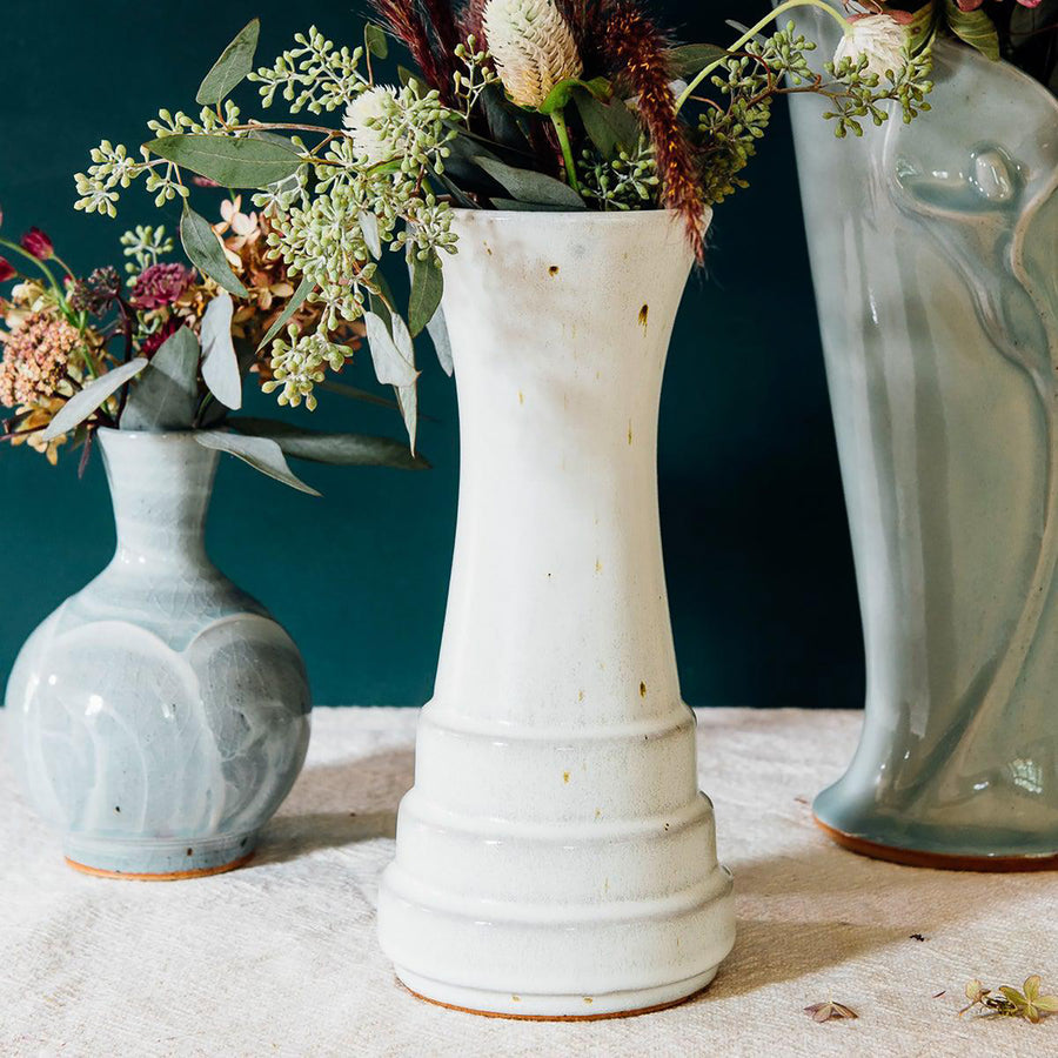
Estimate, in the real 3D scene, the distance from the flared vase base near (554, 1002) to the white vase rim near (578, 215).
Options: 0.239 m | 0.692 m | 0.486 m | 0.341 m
0.239 m
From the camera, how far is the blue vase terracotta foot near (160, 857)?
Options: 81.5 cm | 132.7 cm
81.5 cm
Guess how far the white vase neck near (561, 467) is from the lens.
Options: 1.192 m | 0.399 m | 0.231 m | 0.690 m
0.690 m
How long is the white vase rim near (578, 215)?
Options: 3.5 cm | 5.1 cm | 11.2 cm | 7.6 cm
7.6 cm
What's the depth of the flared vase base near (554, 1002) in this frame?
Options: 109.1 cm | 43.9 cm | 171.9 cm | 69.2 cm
69.2 cm
